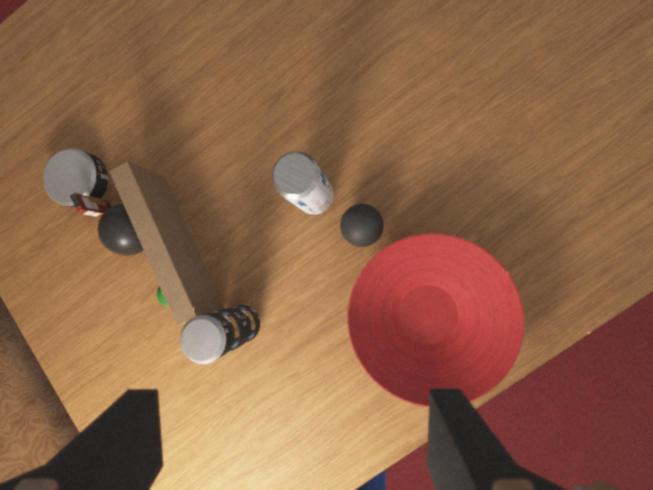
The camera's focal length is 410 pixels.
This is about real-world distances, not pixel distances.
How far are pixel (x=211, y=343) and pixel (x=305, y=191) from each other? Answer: about 192 mm
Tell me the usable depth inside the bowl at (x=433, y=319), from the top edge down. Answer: about 56 mm
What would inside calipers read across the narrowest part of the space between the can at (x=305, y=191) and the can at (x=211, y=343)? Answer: about 153 mm
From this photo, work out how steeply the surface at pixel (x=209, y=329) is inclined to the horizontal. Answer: about 0 deg
